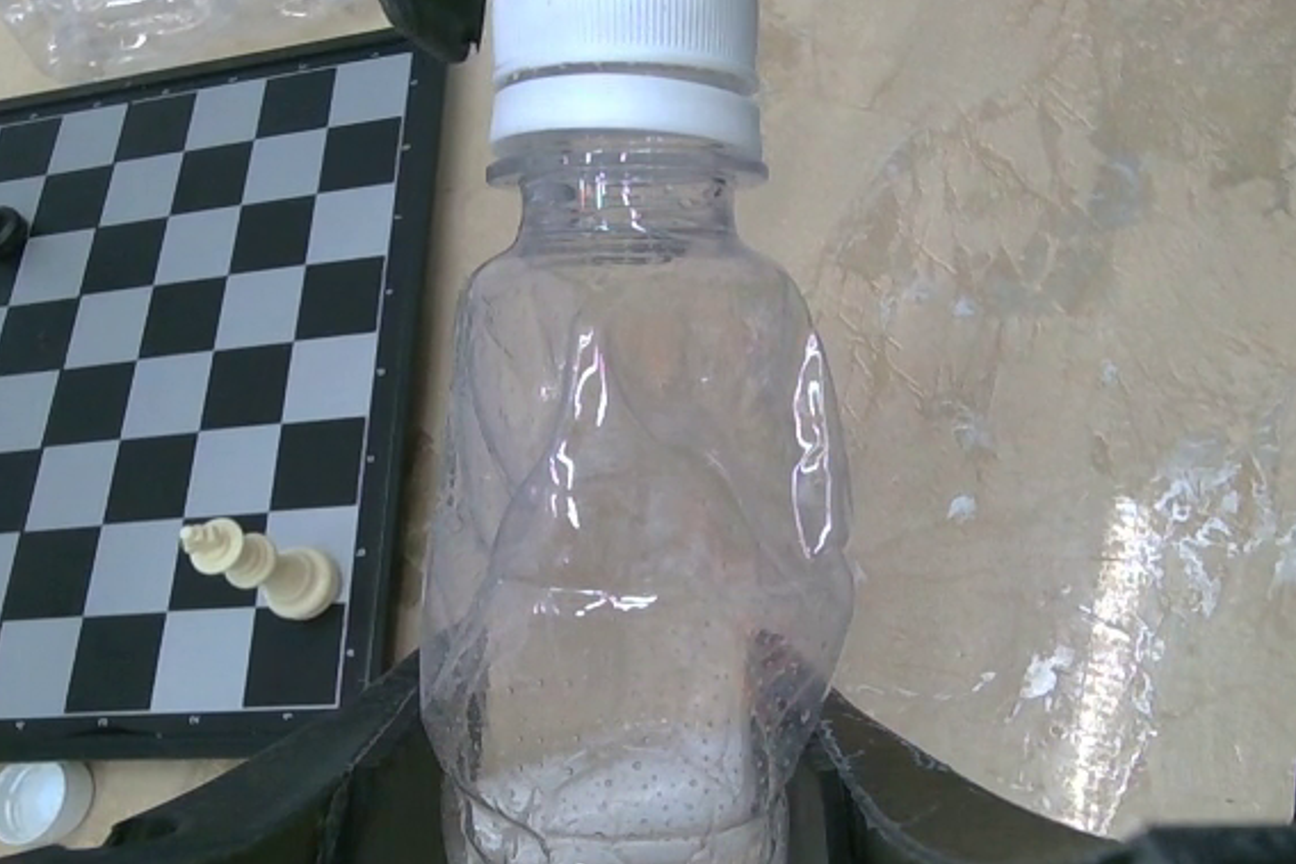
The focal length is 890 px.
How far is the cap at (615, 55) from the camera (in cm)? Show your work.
Physical size ~ 2.7 cm
Edge pixels: (496, 55), (754, 55)
Size in pixels = 754 - 496 = 258 px
Depth = focal length * physical size / size in pixels = 890 * 2.7 / 258 = 9.3 cm
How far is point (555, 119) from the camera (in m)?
0.089
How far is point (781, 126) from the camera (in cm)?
36.2
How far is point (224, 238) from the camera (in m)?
0.372
